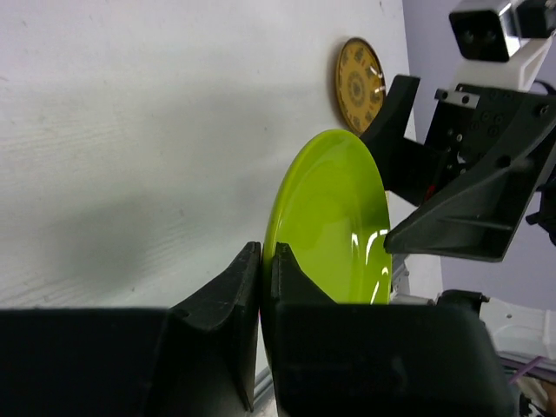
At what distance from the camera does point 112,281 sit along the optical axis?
26.3 cm

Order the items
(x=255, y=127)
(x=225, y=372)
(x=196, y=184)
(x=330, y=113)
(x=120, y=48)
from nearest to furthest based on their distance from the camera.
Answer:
(x=225, y=372) < (x=120, y=48) < (x=196, y=184) < (x=255, y=127) < (x=330, y=113)

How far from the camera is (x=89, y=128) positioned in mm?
247

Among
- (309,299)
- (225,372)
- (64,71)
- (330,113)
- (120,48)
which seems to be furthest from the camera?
(330,113)

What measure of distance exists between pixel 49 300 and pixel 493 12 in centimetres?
34.4

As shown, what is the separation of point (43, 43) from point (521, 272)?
2.811ft

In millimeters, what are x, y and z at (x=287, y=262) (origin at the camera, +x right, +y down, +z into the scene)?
(3, 17, 116)

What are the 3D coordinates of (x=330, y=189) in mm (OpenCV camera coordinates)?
(29, -13, 193)

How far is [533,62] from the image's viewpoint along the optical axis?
0.212 meters

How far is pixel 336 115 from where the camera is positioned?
0.488 m

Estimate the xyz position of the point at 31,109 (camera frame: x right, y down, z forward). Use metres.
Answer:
(-0.163, -0.069, 0.220)

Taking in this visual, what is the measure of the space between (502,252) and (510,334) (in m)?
0.329

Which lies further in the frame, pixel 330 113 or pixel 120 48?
pixel 330 113

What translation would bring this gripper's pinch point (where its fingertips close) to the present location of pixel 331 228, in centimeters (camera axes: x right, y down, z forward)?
(3.6, -0.8, 5.2)

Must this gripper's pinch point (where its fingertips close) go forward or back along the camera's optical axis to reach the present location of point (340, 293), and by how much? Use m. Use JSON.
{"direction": "forward", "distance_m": 0.062}

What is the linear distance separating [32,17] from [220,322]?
0.263 meters

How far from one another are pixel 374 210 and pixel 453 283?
2.369 feet

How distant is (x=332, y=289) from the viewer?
20.4 centimetres

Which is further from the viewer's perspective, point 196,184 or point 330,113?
point 330,113

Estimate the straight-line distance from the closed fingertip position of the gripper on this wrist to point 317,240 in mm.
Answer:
49

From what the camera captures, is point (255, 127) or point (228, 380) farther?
point (255, 127)

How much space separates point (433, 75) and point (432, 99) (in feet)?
0.152

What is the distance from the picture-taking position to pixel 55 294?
0.233 metres

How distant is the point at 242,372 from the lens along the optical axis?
3.39 inches

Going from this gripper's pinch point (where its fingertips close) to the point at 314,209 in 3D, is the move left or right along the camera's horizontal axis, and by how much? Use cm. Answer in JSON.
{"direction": "right", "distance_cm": 2.4}

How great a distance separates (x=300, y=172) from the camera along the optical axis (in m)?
0.153

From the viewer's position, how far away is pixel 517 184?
0.193 meters
